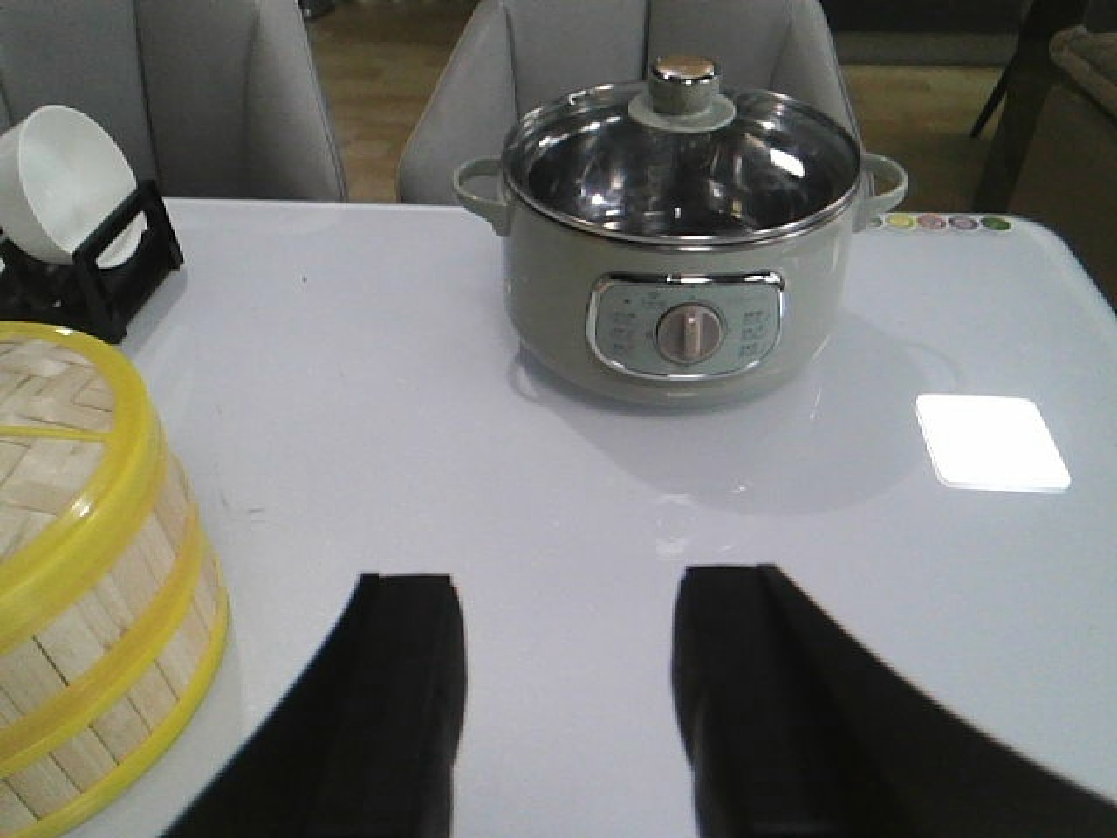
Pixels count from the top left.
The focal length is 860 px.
Give the 3D coordinates of the knob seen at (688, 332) relative to the camera origin, in meters, with the axis convention x right, y down, z forward.
0.083, -0.040, 0.522
